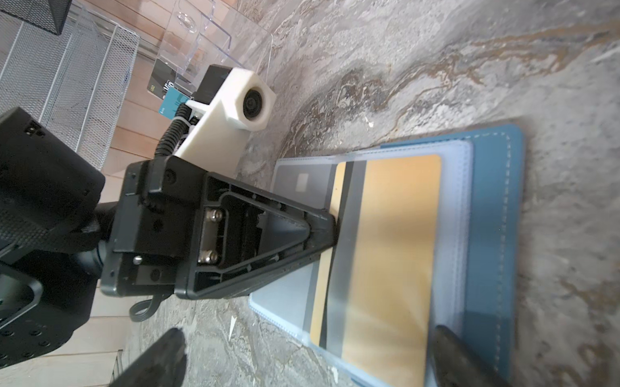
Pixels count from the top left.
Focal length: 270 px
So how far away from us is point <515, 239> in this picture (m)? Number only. 0.088
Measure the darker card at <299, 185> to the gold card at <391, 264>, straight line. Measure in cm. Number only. 7.8
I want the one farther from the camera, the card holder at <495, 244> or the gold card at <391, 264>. gold card
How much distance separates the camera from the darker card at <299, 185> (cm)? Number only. 17.1
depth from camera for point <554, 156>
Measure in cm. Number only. 8.7
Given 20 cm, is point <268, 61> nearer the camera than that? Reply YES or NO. NO
